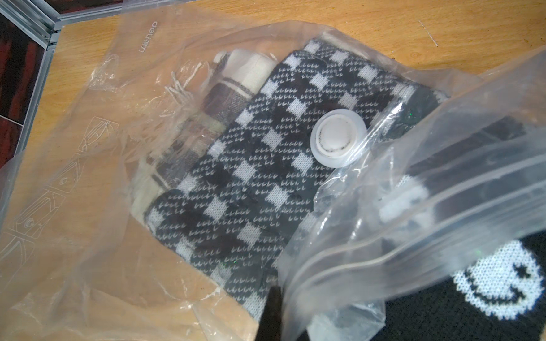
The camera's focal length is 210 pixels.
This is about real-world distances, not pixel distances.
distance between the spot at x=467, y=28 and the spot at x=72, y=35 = 0.64 metres
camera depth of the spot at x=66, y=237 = 0.26 metres
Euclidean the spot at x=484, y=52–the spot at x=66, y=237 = 0.59 metres
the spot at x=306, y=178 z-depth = 0.18 metres
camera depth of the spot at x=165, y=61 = 0.33 metres
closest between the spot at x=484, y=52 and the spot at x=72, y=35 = the spot at x=484, y=52
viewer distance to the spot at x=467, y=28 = 0.29 metres
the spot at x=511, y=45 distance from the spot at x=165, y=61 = 0.49 metres
